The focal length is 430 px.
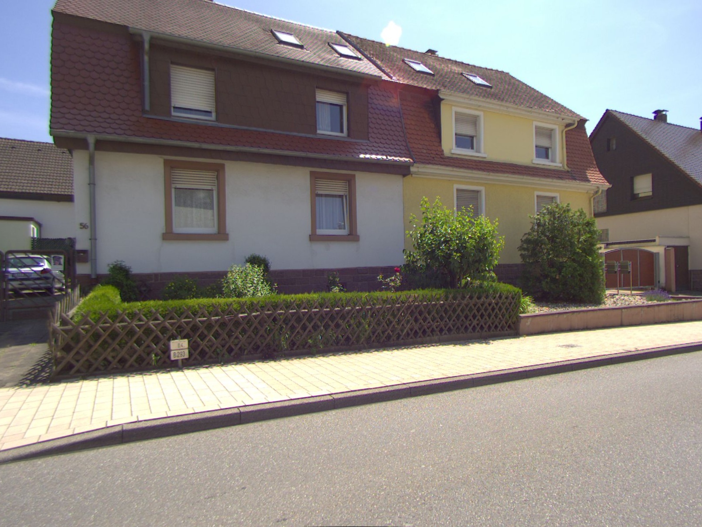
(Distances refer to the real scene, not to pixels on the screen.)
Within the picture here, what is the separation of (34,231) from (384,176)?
64.1 feet

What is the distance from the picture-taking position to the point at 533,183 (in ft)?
50.0

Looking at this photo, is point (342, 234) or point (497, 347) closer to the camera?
point (497, 347)

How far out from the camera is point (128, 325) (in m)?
5.72

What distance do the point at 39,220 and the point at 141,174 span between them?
17.7 meters

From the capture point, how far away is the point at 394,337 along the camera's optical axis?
25.1ft

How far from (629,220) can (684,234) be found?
278 cm

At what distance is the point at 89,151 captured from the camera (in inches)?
359

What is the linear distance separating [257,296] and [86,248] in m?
4.51

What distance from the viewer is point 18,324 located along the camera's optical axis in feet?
27.3

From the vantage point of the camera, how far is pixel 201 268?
1037cm

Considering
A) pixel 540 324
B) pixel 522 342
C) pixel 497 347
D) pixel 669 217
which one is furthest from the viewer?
pixel 669 217

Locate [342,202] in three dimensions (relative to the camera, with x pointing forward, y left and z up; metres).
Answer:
(12.41, 0.23, 1.67)

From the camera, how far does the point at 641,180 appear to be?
22.5 metres

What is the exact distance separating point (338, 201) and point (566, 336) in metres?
6.89

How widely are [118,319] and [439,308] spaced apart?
528 cm

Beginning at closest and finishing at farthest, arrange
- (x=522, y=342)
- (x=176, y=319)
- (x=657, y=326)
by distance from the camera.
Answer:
1. (x=176, y=319)
2. (x=522, y=342)
3. (x=657, y=326)

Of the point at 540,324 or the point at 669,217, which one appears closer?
the point at 540,324

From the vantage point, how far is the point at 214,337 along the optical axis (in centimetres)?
629

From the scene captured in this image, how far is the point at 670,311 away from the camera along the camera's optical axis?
11691mm

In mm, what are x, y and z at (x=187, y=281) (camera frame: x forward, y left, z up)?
(9203, 3466, -375)

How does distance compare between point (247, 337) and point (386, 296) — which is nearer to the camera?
point (247, 337)

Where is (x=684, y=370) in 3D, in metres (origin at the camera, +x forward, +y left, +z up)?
(6.39, -4.99, -1.54)
